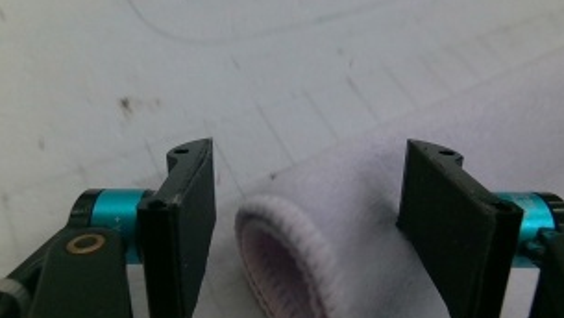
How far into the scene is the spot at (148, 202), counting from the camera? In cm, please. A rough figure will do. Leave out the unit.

7

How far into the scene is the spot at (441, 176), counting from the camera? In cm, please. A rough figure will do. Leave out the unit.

8

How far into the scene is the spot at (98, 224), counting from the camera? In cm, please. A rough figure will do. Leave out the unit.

7

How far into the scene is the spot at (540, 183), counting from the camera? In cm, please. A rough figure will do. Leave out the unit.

14

